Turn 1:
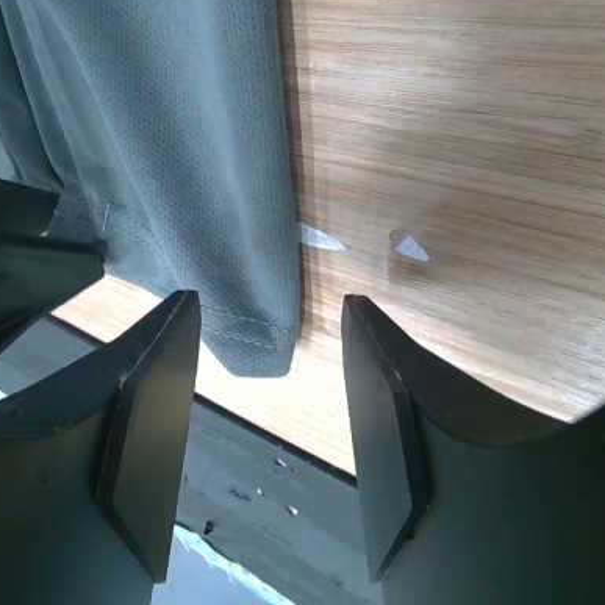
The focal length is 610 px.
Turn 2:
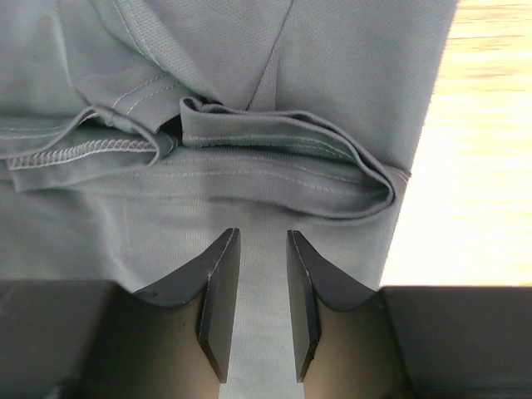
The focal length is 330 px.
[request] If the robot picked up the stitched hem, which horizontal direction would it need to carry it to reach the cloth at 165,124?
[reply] right
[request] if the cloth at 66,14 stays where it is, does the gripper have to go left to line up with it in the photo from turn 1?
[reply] yes
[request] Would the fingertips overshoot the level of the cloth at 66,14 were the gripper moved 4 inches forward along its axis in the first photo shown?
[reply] yes
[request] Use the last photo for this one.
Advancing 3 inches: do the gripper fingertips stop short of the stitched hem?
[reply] no
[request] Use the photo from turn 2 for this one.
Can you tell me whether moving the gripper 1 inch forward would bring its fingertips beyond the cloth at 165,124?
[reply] no
